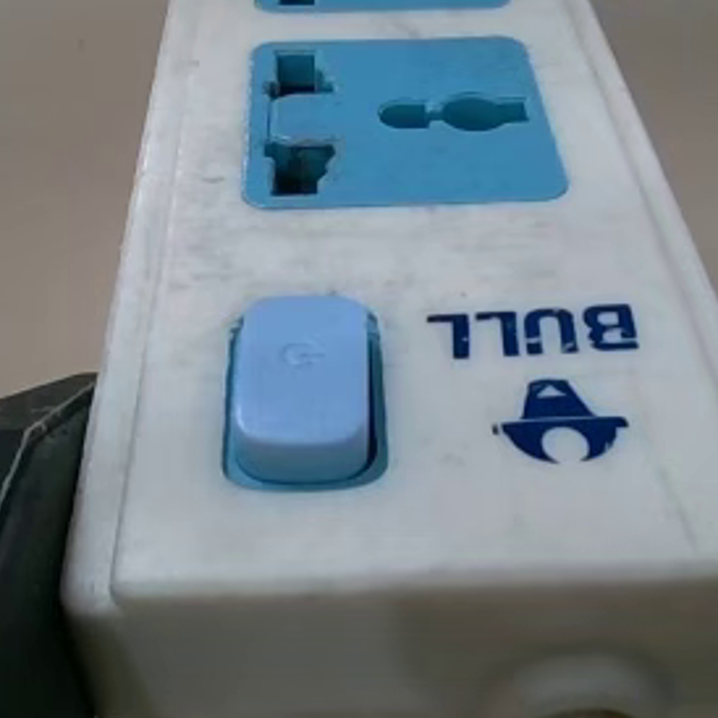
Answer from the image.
> If you resized a life-size image of the blue switch to match the actual dimensions of the power strip, would you be enlarging it?
yes
> If a short strip of tape had to go all the way around its width, which is it less likely to reach around, the blue switch or the power strip?
the power strip
